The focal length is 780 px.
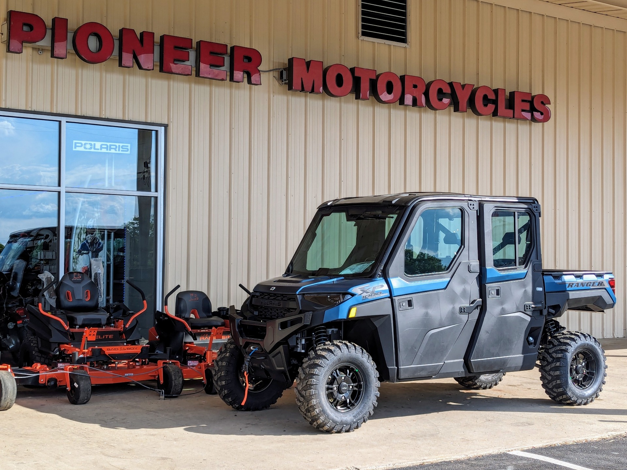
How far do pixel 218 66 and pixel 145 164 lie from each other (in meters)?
1.89

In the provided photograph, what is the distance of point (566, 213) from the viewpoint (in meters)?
15.6

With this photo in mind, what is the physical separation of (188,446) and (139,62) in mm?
6709

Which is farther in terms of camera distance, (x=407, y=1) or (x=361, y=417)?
(x=407, y=1)

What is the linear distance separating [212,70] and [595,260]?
8867mm

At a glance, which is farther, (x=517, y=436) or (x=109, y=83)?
(x=109, y=83)

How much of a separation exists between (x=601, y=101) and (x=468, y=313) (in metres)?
10.1

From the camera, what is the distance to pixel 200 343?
9.61 meters

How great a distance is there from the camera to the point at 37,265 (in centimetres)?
1116

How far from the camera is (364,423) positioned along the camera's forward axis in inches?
294

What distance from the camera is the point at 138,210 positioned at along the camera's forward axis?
1187cm

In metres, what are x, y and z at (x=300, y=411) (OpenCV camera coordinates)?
(-0.11, 1.59, 6.98)

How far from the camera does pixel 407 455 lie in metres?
6.21

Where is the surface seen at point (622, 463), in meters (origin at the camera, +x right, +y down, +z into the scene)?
(2.39, 1.77, 6.01)

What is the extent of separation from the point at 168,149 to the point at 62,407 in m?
4.86

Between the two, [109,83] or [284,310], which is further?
[109,83]

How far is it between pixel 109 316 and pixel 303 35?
19.4 feet

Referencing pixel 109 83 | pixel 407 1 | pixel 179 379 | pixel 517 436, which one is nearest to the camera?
pixel 517 436

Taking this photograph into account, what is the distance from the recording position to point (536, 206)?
28.0 feet

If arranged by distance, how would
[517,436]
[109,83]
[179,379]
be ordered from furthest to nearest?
[109,83] → [179,379] → [517,436]

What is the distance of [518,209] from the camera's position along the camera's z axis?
27.5 feet

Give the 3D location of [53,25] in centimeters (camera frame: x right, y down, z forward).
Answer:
(-362, -291, 1080)

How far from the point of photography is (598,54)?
16109 mm
